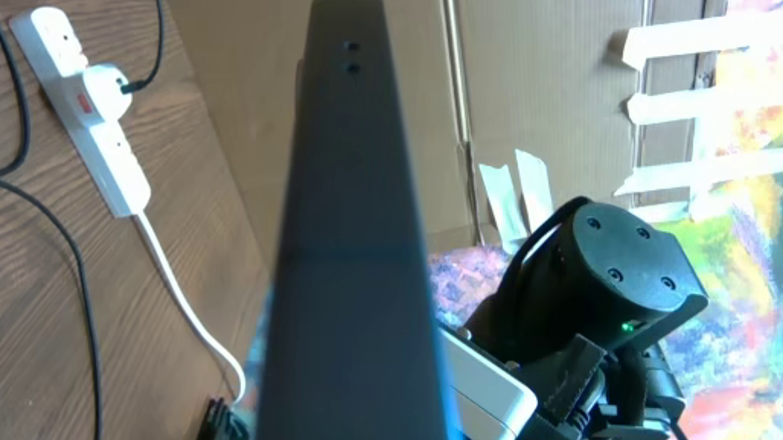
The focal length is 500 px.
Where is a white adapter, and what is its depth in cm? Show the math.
Position in the image: (81, 86)
Opposite edges: (63, 122), (121, 91)
Size in the image = sqrt((121 - 63)^2 + (122 - 91)^2) = 66 px
Actual size ≈ 6.4 cm
Depth = focal length * actual size / size in the image = 500 * 6.4 / 66 = 48.5 cm
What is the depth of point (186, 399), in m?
0.616
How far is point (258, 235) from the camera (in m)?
0.983
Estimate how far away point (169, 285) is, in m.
0.629
